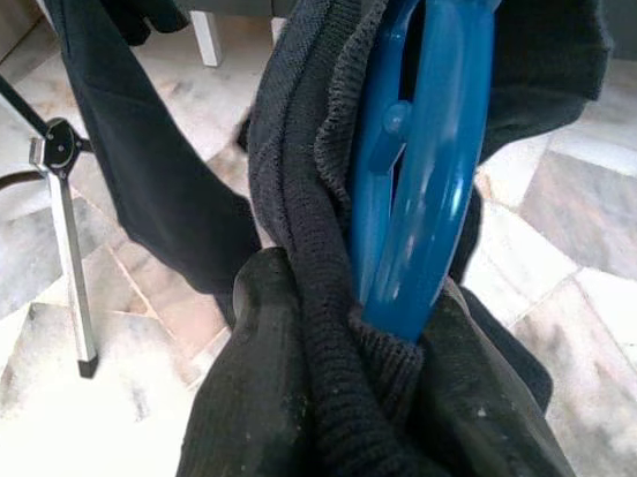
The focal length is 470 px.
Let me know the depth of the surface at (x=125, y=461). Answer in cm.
70.8
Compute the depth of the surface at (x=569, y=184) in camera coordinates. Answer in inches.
38.4
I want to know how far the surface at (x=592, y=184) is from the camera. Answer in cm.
97.3
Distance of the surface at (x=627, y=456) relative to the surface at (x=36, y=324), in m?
1.001
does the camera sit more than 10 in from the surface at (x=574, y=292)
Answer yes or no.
Yes.
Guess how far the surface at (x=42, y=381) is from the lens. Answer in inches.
30.5
